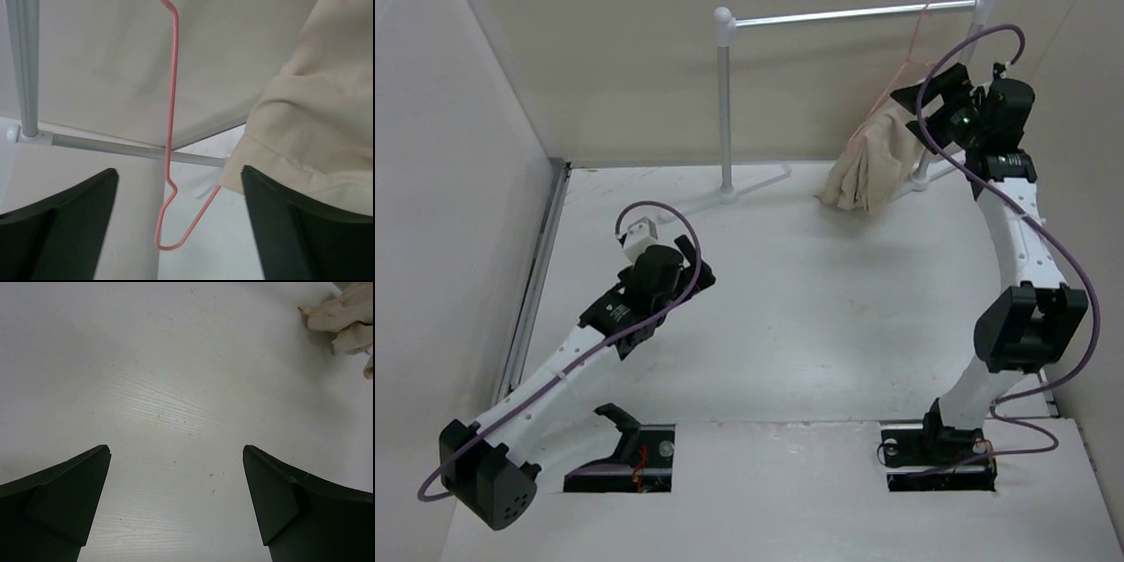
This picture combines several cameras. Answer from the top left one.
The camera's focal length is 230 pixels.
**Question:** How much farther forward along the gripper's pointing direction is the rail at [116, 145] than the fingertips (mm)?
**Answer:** 201 millimeters or so.

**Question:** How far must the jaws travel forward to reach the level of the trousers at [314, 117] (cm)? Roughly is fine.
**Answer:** Around 7 centimeters to go.

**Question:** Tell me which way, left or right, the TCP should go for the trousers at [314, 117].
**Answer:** Pretty sure it's right.

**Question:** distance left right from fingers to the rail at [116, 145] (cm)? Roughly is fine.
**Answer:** From here, 13 centimeters left.

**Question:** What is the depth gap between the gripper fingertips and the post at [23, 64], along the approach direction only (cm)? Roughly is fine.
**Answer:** The post at [23, 64] is 11 centimeters ahead.

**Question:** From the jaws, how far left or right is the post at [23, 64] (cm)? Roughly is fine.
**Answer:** Should be 15 centimeters left.

